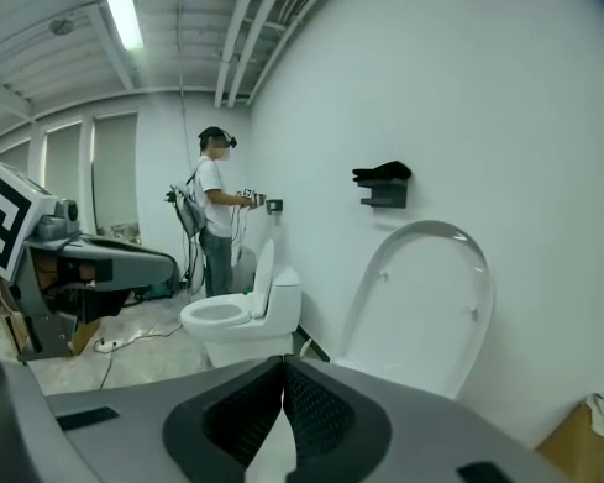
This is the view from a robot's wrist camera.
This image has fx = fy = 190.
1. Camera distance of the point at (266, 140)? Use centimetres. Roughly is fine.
approx. 196 centimetres
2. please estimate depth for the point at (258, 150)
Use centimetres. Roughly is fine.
approx. 221 centimetres
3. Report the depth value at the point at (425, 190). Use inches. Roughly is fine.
approx. 23 inches
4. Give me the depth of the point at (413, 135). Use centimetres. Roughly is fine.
approx. 60 centimetres
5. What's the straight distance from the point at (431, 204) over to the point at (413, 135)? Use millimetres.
approx. 266 millimetres
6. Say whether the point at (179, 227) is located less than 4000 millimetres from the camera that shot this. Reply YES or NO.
YES
